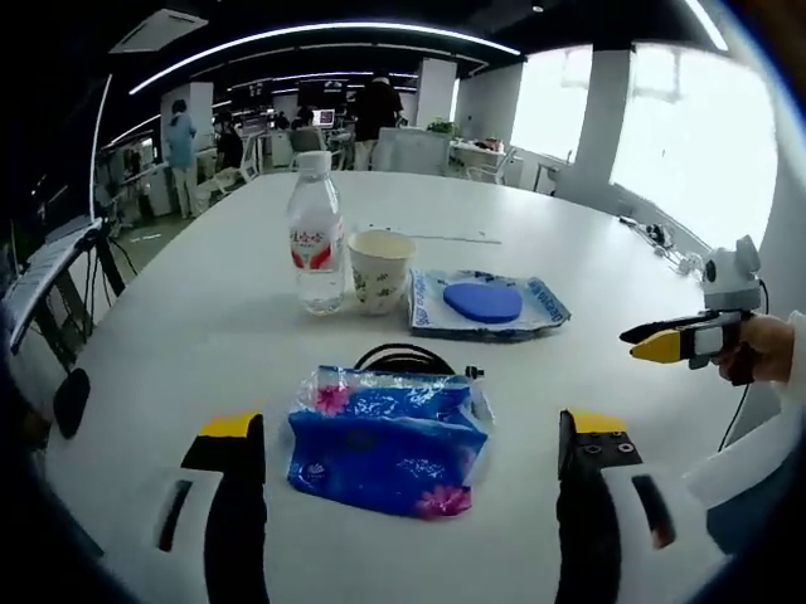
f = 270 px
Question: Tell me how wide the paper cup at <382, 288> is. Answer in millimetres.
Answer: 57 mm

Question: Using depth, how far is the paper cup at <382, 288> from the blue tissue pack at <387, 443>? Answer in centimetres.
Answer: 16.2 cm

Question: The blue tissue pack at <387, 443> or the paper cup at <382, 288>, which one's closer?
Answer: the blue tissue pack

